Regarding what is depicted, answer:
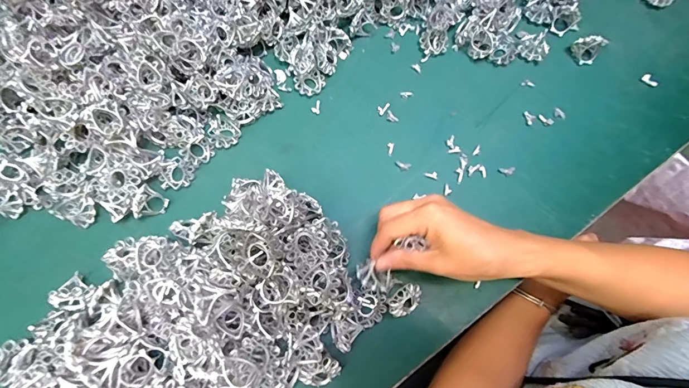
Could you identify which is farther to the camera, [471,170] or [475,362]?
[471,170]

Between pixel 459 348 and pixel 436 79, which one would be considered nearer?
pixel 459 348

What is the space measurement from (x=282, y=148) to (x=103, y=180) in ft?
0.57

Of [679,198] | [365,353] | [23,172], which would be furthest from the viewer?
[679,198]

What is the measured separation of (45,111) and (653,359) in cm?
53.5

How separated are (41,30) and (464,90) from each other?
1.481 feet

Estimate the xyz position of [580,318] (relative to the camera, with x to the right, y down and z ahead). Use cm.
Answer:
(26.6, 14.1, 40.1)

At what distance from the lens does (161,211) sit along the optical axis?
1.174 ft

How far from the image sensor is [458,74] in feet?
1.36

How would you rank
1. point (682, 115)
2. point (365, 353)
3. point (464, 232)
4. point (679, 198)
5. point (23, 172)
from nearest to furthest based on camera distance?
1. point (464, 232)
2. point (365, 353)
3. point (23, 172)
4. point (682, 115)
5. point (679, 198)

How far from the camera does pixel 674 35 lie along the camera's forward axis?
44.0cm

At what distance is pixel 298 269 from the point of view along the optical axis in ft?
0.94

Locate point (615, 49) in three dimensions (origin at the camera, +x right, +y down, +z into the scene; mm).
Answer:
(327, -174, 429)

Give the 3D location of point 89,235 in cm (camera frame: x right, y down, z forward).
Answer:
(-25.3, 4.1, 35.3)

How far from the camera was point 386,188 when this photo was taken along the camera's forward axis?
0.37 m

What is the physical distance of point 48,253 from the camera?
34.8 centimetres

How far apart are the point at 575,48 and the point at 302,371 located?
460 millimetres

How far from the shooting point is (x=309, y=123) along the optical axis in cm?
39.2

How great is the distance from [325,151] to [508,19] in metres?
0.27

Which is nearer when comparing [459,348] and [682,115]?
[459,348]

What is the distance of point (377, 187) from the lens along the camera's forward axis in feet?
1.22

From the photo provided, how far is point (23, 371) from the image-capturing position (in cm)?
28.8

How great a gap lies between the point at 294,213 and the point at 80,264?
22.8 cm
